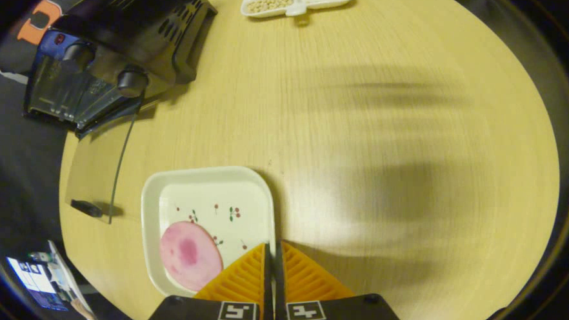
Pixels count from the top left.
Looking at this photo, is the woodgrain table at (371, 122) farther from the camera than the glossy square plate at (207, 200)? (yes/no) No.
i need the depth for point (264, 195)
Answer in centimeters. 14.8 cm.
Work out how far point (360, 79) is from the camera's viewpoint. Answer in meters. 0.150 m.
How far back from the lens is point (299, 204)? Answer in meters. 0.143 m.
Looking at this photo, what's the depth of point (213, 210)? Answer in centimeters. 15.8 cm.
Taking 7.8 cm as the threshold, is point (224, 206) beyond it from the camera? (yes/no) Yes.
